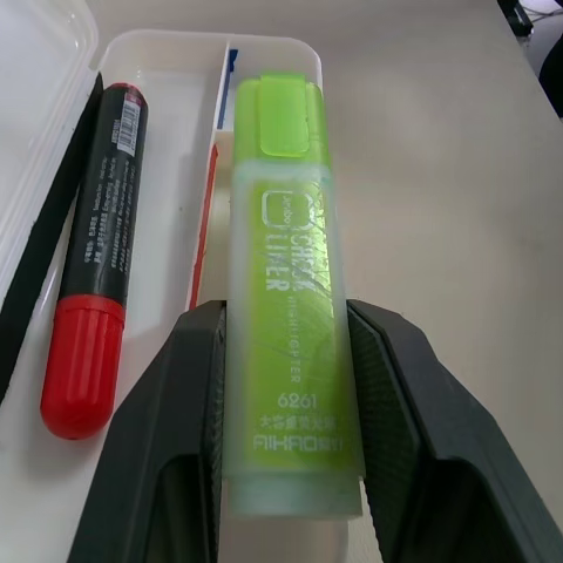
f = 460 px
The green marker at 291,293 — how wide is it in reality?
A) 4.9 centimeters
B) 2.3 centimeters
B
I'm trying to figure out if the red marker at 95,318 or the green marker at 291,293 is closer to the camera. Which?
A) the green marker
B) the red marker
A
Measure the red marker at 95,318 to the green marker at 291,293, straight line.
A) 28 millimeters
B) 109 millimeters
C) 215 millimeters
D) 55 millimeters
D
